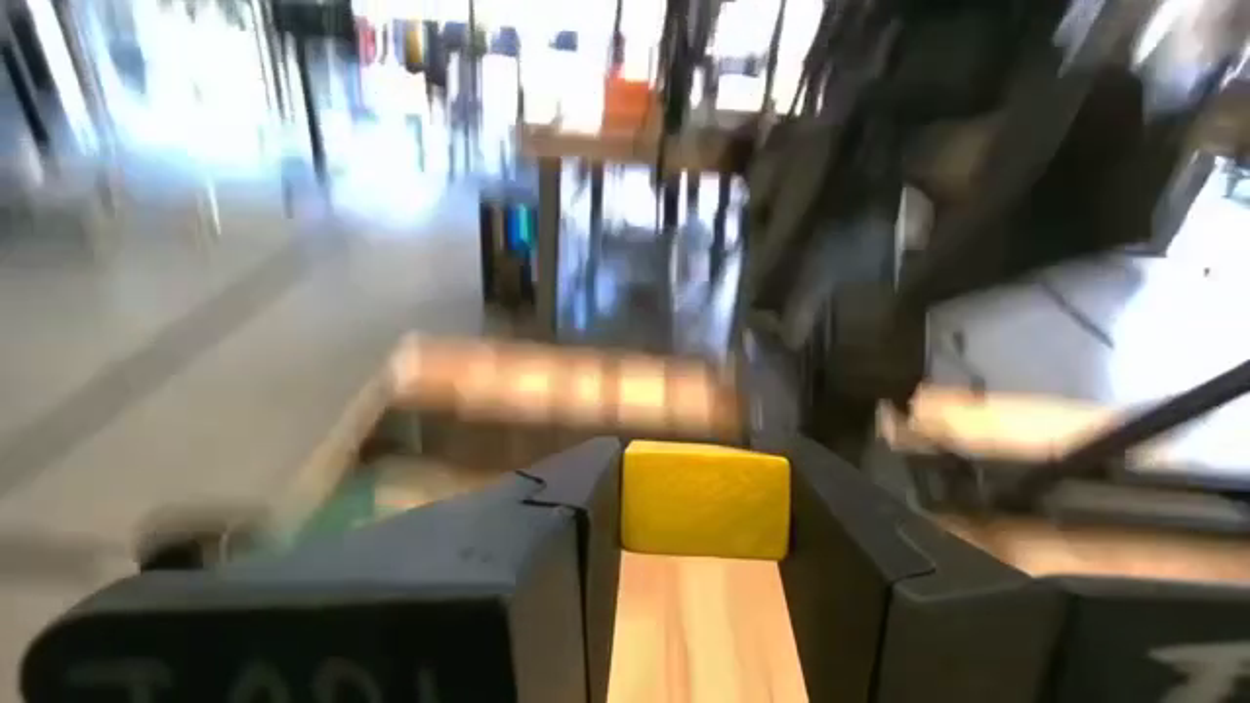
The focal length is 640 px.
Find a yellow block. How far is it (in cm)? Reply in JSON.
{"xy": [706, 491], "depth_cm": 8.8}
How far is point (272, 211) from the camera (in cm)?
354.9
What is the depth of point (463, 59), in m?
3.771
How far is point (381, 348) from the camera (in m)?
2.348
